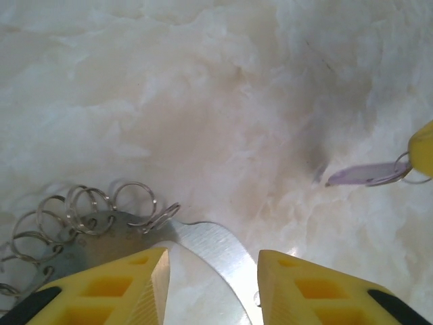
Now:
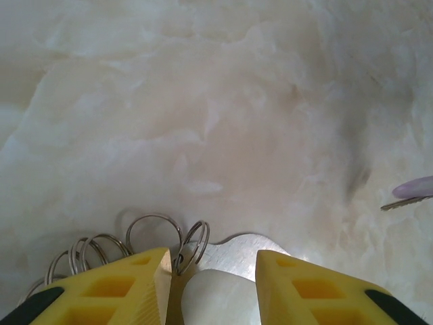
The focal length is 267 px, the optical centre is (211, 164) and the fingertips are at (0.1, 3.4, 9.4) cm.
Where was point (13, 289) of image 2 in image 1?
out of view
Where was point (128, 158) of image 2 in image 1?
[64, 121]
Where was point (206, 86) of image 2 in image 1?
[148, 63]
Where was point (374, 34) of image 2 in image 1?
[339, 23]
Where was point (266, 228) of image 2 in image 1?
[186, 193]
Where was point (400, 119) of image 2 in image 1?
[352, 108]
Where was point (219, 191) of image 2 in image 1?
[146, 157]
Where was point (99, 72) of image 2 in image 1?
[48, 45]
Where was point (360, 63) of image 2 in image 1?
[317, 50]
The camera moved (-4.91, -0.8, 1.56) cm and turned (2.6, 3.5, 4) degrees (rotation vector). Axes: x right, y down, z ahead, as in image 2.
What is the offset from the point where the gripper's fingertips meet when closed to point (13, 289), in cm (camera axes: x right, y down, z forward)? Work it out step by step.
In image 1: out of view, so can't triangulate
Estimated depth ≈ 9.2 cm
Right of the camera = (x - centre x) · depth / focal length = (13 - 211) · 9.2 / 267 = -6.8 cm
Down from the camera = (y - centre y) · depth / focal length = (289 - 164) · 9.2 / 267 = 4.3 cm
From the fingertips = (right, down, depth) - fingertips = (-6.8, 4.3, 9.2) - (0.1, 3.4, 9.4) = (-6.9, 0.9, -0.2) cm
Between the fingers? no
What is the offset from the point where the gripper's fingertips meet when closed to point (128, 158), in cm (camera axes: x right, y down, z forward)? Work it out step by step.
In image 1: (64, 121)
Lens distortion: small
Corrected for the turn = (64, 121) rotated by (-2.6, -3.5, -4) degrees = (41, 143)
Shift in x = 41 - 128 = -87 px
Pixels from centre = 41 - 211 = -170 px
Depth = (focal length · move right - pixels from centre · move ahead) / shift = (267 · (-4.91) - (-170) · 1.56) / (-87) = (-1310.97 - (-265.2)) / (-87) = -1045.77 / (-87) = 12.0 cm
Right of the camera = (x - centre x) · depth / focal length = (128 - 211) · 12.0 / 267 = -3.7 cm
Down from the camera = (y - centre y) · depth / focal length = (158 - 164) · 12.0 / 267 = -0.3 cm
From the fingertips = (right, down, depth) - fingertips = (-3.7, -0.3, 12.0) - (0.1, 3.4, 9.4) = (-3.8, -3.7, 2.6) cm
Between the fingers? no
